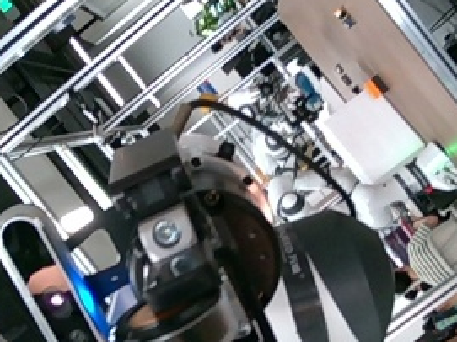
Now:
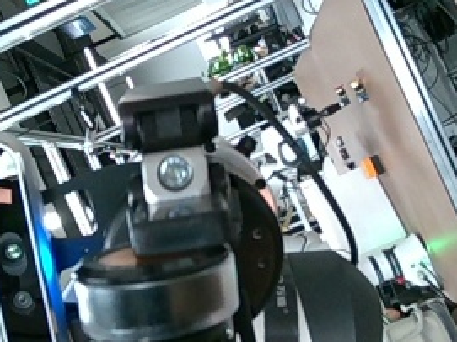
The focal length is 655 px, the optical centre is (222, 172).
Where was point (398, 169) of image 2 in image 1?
[400, 83]
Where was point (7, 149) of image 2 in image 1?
[29, 219]
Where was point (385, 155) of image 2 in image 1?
[384, 73]
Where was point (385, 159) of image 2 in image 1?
[385, 77]
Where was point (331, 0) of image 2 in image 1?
out of view
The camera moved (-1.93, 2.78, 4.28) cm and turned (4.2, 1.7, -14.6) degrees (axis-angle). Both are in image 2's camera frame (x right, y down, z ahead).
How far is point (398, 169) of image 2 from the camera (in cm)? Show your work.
Same point in image 1: (400, 83)
Lens distortion: small
Corrected for the turn = (400, 83) rotated by (-4.2, -1.7, 14.6) degrees = (389, 176)
Shift in x = 389 - 398 = -9 px, too small to triangulate
Depth ≈ 229.4 cm
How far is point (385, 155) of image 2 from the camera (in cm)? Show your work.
Same point in image 1: (384, 73)
Lens distortion: small
Corrected for the turn = (384, 73) rotated by (-4.2, -1.7, 14.6) degrees = (376, 163)
Shift in x = 376 - 385 = -9 px, too small to triangulate
Depth ≈ 242.8 cm
